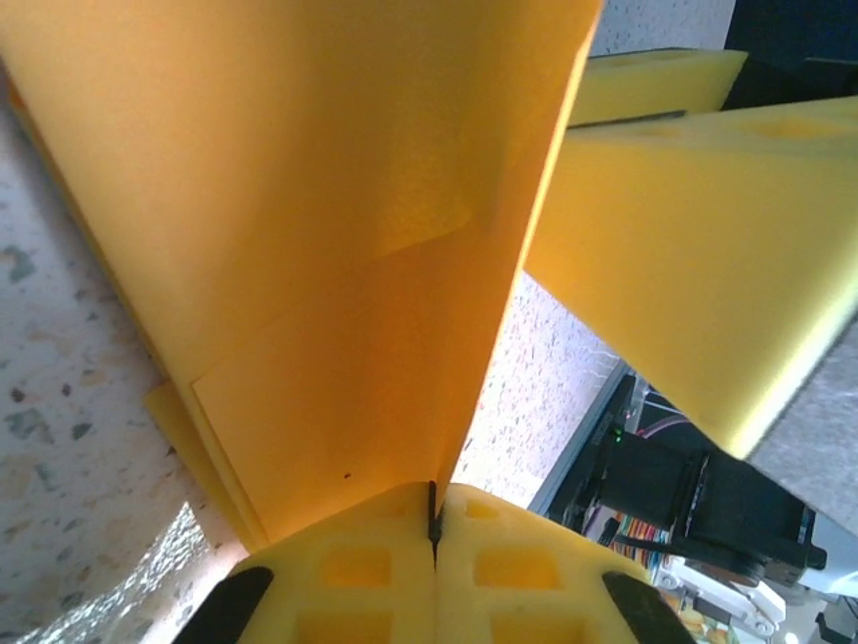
How far are the pincers' tips from the paper at pixel 335,269 (centimeters)?
Answer:
about 4.7 centimeters
